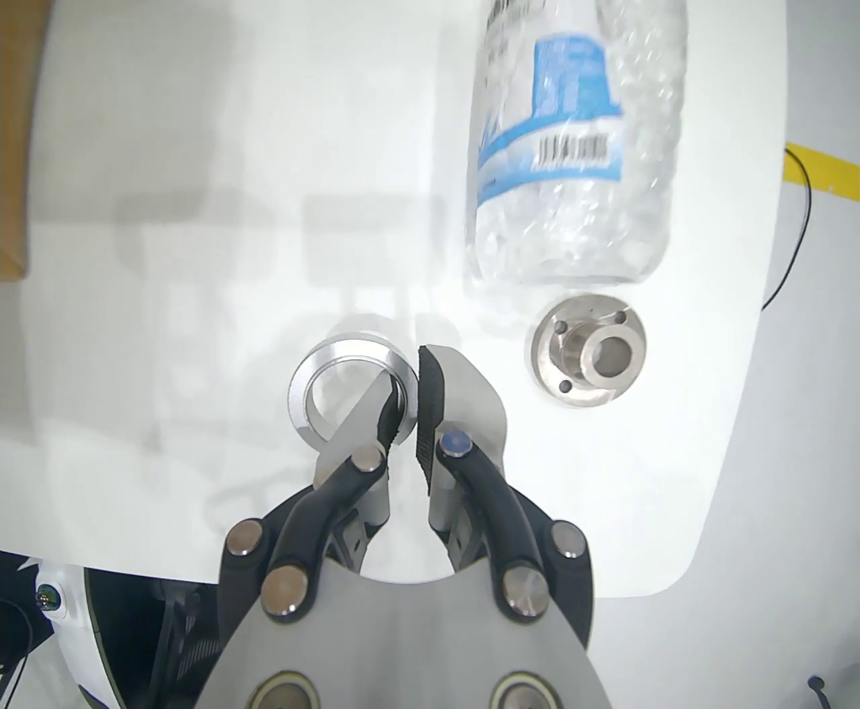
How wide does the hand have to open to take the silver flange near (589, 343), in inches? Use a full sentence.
In reality, the silver flange near (589, 343) is 2.0 inches wide.
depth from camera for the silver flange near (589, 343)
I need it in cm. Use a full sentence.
Relative to the camera, the silver flange near (589, 343) sits at a depth of 14.6 centimeters.
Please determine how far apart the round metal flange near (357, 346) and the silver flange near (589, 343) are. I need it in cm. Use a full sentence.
The distance separating the round metal flange near (357, 346) and the silver flange near (589, 343) is roughly 10.3 centimeters.
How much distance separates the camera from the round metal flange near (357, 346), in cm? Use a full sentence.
The round metal flange near (357, 346) is at a depth of 11.9 centimeters.
